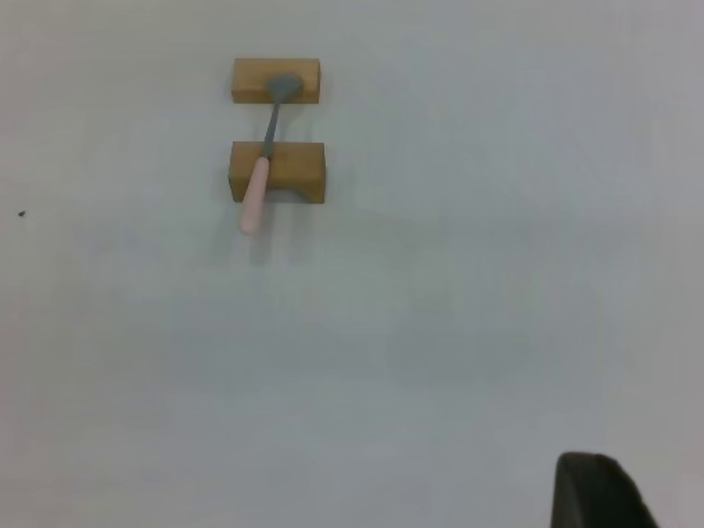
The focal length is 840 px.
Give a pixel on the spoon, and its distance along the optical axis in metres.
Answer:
(266,150), 0.548 metres

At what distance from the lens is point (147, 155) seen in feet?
1.921

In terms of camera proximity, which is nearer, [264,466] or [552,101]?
[264,466]

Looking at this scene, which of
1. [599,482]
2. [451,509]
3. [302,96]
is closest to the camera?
[599,482]

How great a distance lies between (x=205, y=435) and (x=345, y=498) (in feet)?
0.290

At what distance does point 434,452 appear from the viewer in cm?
47.6

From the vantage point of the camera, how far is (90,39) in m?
0.641

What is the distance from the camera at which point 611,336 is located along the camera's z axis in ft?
1.683

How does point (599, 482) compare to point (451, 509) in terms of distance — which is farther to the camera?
point (451, 509)

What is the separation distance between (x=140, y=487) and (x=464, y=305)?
8.65 inches

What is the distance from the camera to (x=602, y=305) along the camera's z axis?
1.717 feet

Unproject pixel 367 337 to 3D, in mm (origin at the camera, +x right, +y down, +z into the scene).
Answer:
(10, 45, 513)

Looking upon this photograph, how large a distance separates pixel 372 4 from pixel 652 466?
393 mm

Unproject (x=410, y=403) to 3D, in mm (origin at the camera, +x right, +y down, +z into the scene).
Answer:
(34, 82, 491)

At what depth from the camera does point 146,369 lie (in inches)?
19.84

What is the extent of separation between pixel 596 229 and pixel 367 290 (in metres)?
0.154

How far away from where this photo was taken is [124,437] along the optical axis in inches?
18.99

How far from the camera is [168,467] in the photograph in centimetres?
47.3
